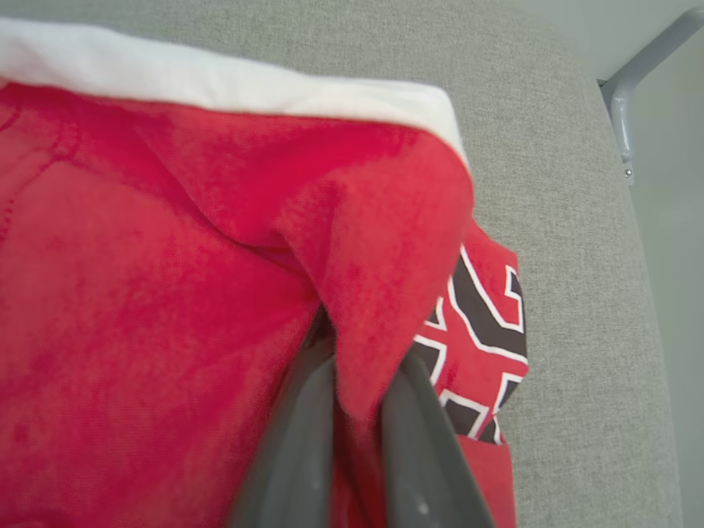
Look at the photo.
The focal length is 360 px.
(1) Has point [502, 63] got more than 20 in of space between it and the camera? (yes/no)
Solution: No
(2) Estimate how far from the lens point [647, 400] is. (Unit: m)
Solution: ~0.171 m
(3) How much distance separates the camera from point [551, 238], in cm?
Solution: ~19.5 cm
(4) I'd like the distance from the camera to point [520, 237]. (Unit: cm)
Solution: ~18.9 cm
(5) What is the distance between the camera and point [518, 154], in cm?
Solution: ~20.8 cm
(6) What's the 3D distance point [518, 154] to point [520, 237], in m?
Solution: ~0.053 m
